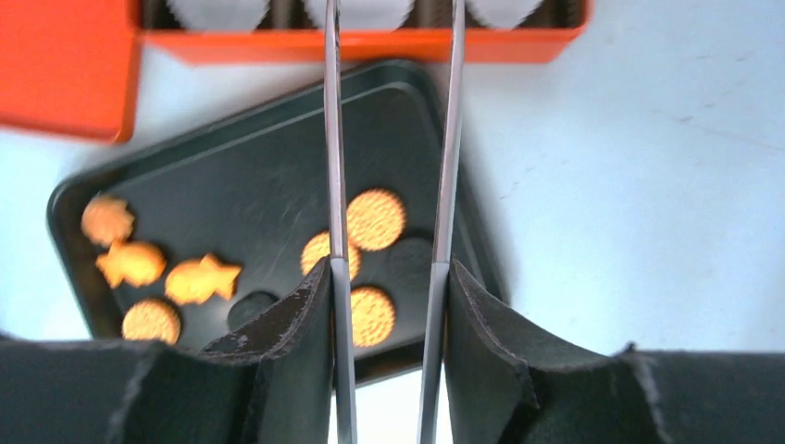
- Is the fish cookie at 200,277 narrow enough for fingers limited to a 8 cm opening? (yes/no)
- Yes
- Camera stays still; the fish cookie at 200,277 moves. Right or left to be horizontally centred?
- Right
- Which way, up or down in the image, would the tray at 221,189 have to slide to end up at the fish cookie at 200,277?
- Down
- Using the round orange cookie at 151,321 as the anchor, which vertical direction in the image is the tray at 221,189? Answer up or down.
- Up
